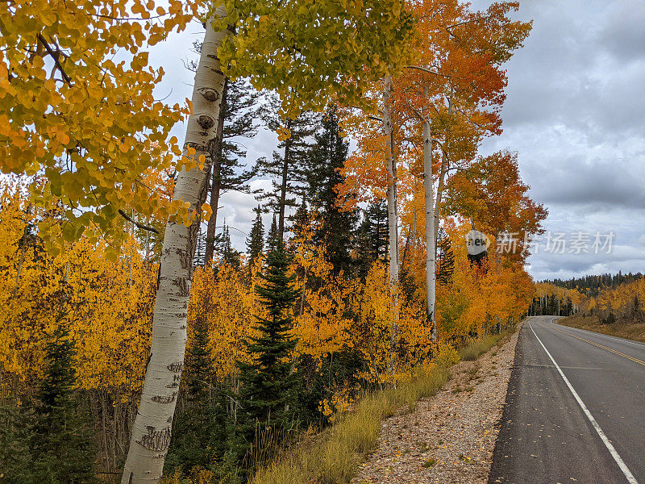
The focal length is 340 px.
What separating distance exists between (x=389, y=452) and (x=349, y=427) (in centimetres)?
100

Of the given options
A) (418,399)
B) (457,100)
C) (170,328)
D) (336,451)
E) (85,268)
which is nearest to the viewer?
(170,328)

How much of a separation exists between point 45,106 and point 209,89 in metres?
1.67

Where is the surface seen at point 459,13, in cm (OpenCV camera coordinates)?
(445, -744, 1092)

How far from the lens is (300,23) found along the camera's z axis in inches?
124

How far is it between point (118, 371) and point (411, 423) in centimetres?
1205

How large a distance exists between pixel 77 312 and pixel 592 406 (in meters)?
16.8

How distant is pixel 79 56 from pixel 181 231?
1.38 metres

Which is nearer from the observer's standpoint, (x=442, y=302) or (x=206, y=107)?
(x=206, y=107)

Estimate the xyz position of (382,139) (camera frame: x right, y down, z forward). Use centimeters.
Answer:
(182, -310, 1019)

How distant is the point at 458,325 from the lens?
1886cm

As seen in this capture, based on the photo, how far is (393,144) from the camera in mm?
11047

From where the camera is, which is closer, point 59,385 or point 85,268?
point 59,385

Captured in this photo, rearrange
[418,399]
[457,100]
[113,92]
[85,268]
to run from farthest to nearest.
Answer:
[85,268]
[457,100]
[418,399]
[113,92]

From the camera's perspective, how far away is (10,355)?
1117 centimetres

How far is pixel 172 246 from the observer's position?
267 centimetres

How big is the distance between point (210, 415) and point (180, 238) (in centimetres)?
1394

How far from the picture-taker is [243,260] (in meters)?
34.8

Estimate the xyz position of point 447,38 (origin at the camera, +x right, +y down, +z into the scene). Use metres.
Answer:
(4.03, -6.58, 10.85)

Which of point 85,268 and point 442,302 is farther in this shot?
point 442,302

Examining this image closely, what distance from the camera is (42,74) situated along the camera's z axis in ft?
4.50

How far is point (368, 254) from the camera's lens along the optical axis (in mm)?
22766

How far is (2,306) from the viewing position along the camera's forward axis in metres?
10.7
